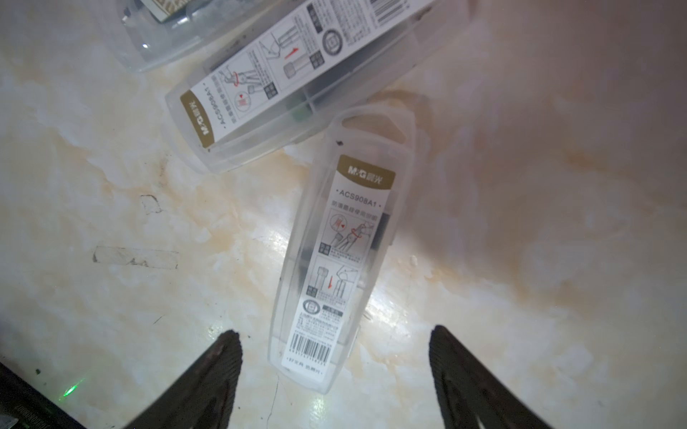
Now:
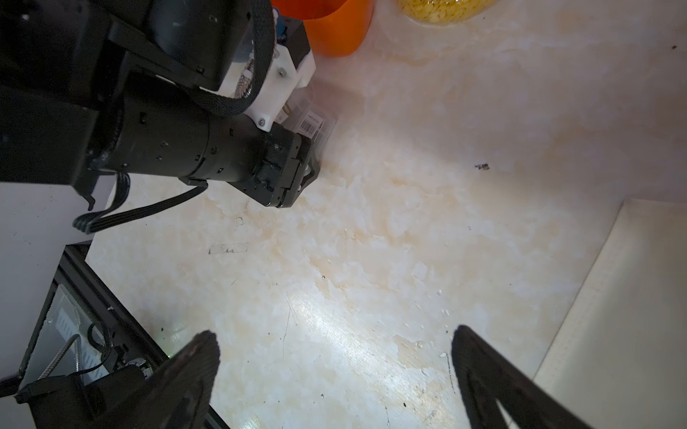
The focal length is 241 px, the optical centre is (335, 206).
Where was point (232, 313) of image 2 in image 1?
[166, 370]
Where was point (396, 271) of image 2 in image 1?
[518, 353]
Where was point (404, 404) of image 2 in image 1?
out of view
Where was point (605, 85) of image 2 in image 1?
out of view
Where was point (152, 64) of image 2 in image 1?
moved
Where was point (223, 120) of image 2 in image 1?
moved
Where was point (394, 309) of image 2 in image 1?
hidden
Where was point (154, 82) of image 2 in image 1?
out of view
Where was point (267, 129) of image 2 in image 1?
moved
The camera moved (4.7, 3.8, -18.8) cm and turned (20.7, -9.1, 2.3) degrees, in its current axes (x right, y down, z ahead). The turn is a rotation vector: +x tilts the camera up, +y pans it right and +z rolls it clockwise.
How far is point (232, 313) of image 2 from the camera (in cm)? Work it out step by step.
Same point in image 1: (166, 370)
Lens distortion: small, but non-square pixels can throw off triangulation
Estimated depth ≈ 32.9 cm
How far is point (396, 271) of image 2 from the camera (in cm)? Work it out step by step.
Same point in image 1: (518, 353)
Lens distortion: small, but non-square pixels can throw off triangulation
Estimated depth ≈ 26.4 cm
